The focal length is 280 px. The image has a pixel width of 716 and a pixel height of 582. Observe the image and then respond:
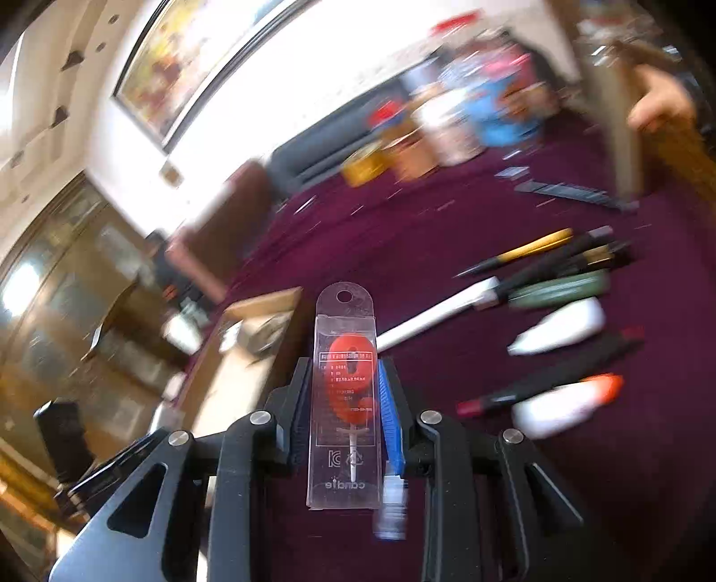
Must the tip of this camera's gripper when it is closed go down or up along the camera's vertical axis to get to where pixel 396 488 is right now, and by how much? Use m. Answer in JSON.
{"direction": "down", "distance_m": 0.110}

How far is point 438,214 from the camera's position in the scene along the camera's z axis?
347 millimetres

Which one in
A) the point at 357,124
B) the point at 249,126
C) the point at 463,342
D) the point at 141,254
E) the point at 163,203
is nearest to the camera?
the point at 463,342

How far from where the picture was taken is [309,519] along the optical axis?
183mm

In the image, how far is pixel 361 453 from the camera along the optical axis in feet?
0.313

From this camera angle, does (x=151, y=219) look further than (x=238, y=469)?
Yes

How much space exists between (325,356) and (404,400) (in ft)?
0.136

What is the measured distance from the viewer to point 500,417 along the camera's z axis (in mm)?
159

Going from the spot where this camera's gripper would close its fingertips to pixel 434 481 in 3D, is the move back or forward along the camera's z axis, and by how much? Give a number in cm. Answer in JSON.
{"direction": "back", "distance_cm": 7.5}

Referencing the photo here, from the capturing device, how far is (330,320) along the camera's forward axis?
127 mm

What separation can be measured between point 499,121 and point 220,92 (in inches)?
78.50

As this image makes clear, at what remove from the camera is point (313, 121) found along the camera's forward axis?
154.6cm

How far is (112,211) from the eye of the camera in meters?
2.451

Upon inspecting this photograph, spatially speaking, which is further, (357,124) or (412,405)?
(357,124)

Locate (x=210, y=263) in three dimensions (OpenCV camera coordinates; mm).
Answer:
(-753, -170, 1428)

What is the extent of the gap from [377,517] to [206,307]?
5.661 feet

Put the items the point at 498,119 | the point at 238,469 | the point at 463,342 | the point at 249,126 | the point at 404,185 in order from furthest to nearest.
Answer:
1. the point at 249,126
2. the point at 404,185
3. the point at 498,119
4. the point at 463,342
5. the point at 238,469

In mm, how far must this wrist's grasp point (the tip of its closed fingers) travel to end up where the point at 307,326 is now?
241

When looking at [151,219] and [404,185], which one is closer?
[404,185]

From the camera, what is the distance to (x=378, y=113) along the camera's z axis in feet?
1.242

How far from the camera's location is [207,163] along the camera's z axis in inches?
76.66

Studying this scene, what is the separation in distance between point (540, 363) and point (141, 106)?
2925mm

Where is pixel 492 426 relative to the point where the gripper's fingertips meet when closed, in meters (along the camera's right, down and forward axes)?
(0.104, 0.057, 0.029)

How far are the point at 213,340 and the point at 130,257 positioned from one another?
3250 mm

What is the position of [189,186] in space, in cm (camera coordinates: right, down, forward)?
(-144.3, -101.5, 216.7)

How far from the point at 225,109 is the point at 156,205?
1.558 m

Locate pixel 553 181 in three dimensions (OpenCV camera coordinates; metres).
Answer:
(0.255, -0.136, 0.243)
